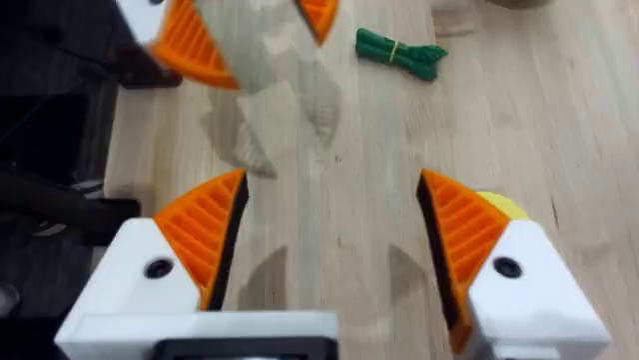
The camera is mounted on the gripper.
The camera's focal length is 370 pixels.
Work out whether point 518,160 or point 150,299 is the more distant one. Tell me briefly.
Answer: For point 518,160 versus point 150,299, the deeper object is point 518,160.
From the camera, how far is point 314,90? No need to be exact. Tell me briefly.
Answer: The range from the camera to point 314,90 is 40cm.
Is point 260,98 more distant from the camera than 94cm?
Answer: No.
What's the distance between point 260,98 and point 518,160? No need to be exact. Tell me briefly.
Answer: A straight line from point 260,98 to point 518,160 would be 28cm long.
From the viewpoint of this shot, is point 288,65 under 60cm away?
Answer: Yes.
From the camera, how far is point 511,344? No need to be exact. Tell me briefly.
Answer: Along the camera's viewing axis, point 511,344 is 13cm out.
